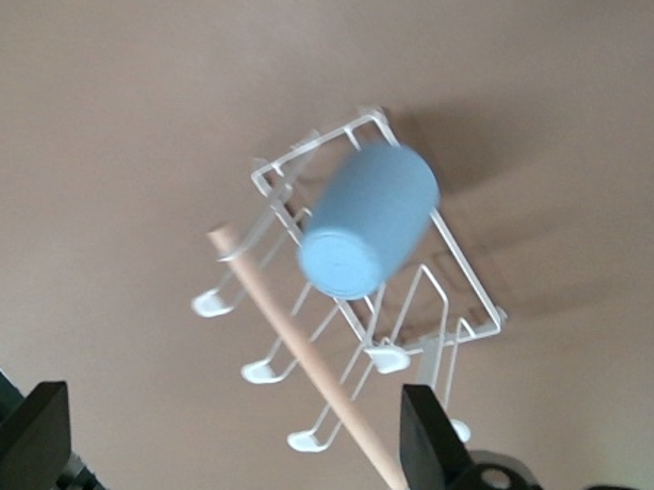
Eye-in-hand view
The range from the camera to the cup holder at (x=374, y=309) is 53.7 centimetres.
Relative to the gripper, the cup holder at (x=374, y=309) is on the right.
